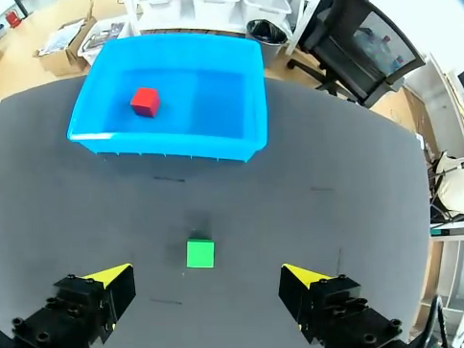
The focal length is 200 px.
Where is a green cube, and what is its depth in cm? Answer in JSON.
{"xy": [200, 253], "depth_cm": 21.5}
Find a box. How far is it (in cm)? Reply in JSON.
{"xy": [165, 146], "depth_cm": 21.3}
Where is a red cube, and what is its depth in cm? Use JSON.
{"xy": [146, 101], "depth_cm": 22.9}
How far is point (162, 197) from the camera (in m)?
0.247
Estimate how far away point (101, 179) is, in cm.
24.2
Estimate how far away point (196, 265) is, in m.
0.213
